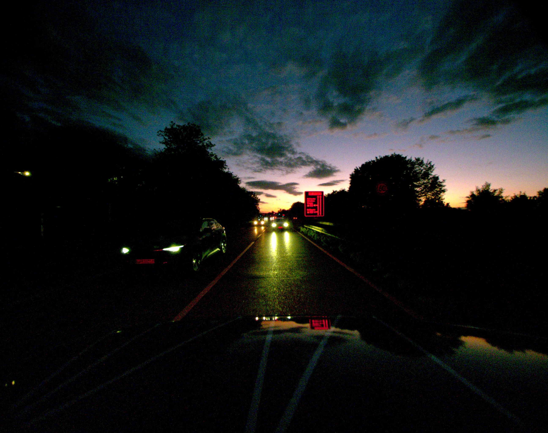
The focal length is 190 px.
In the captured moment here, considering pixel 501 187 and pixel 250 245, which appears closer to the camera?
pixel 250 245

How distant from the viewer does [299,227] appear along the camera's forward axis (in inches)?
910

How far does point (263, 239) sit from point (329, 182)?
1433cm

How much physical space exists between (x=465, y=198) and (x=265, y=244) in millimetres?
35267

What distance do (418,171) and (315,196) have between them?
17137 millimetres

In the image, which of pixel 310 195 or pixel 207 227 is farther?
pixel 310 195

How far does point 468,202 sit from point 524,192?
123ft

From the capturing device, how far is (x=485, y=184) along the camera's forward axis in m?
28.0

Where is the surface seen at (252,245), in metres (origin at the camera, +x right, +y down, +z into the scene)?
(-1.33, 1.60, 11.63)

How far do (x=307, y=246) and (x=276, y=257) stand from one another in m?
3.29

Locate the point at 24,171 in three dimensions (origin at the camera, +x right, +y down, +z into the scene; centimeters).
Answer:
(-2786, -523, 2142)

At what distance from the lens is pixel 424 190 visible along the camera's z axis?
1028 inches

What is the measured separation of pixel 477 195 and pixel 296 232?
1195 inches

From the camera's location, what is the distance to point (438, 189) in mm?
26089

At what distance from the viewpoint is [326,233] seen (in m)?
12.0

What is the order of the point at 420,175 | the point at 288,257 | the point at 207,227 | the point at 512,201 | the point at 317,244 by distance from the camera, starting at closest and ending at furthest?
1. the point at 207,227
2. the point at 288,257
3. the point at 317,244
4. the point at 420,175
5. the point at 512,201

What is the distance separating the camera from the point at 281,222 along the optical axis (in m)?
24.0

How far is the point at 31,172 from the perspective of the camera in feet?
72.5

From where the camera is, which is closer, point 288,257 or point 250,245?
point 288,257

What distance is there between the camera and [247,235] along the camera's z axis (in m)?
17.9

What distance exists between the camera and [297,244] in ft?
37.3

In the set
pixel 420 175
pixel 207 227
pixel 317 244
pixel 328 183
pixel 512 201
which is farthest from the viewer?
pixel 512 201

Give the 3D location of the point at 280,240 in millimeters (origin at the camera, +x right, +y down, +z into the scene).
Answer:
(359, 1543, 13314)
